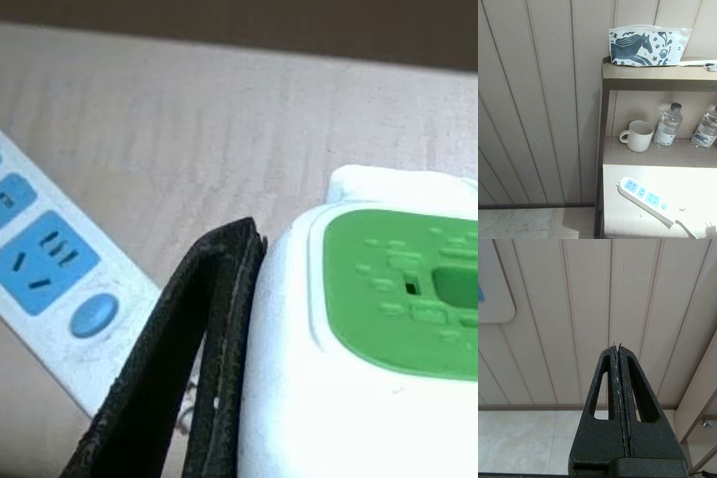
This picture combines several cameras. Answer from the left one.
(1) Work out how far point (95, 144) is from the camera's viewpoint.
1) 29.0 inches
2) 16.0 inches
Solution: 2
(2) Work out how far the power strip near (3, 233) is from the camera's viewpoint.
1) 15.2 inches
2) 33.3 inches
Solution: 1
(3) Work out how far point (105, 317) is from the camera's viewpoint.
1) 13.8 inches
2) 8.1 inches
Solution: 1
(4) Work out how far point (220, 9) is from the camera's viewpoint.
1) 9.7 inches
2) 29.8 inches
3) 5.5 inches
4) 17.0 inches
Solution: 4
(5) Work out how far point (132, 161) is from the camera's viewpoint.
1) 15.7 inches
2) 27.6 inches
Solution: 1
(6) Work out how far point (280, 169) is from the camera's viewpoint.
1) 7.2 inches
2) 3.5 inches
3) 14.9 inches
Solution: 3
